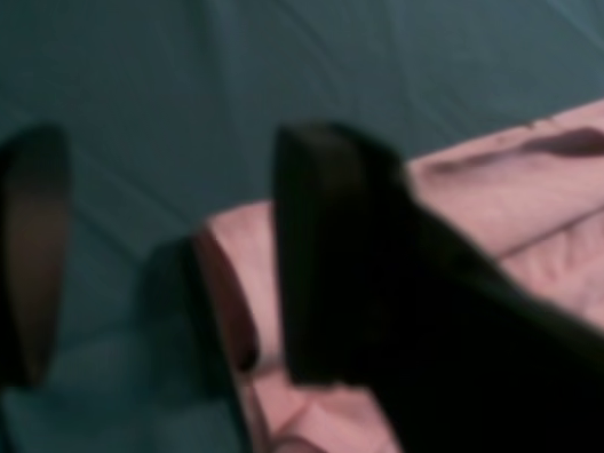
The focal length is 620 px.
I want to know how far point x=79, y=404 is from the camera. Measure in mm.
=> Its depth is about 260 millimetres.
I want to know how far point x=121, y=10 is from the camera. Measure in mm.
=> Its depth is about 287 millimetres.
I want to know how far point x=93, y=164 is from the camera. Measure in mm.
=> Its depth is about 272 millimetres.
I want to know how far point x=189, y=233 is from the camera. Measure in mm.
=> Its depth is about 300 millimetres.
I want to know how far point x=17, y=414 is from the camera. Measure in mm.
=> Its depth is about 243 millimetres.
